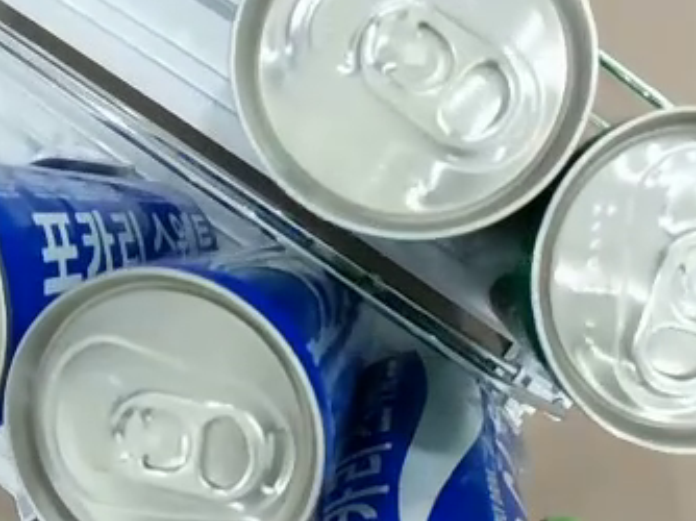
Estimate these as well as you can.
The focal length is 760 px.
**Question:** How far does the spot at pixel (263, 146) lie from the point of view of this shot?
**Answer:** 0.105 meters

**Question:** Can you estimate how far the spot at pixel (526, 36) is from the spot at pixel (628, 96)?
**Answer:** 0.154 meters

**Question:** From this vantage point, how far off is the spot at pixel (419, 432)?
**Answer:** 0.156 meters

